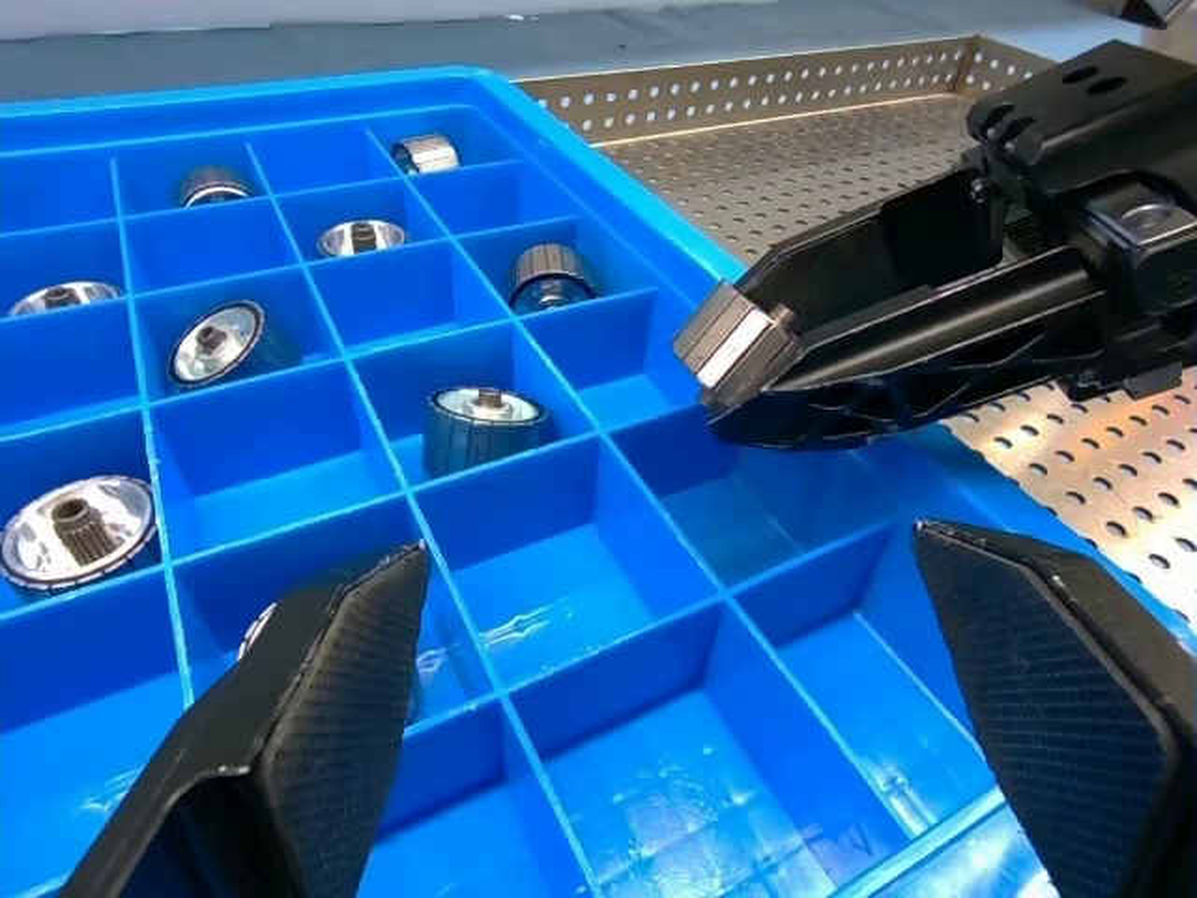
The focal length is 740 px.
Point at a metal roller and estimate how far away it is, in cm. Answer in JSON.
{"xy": [479, 425], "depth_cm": 20.1}
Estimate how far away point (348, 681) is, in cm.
7.6
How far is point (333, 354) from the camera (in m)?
0.223
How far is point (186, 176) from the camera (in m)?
0.285
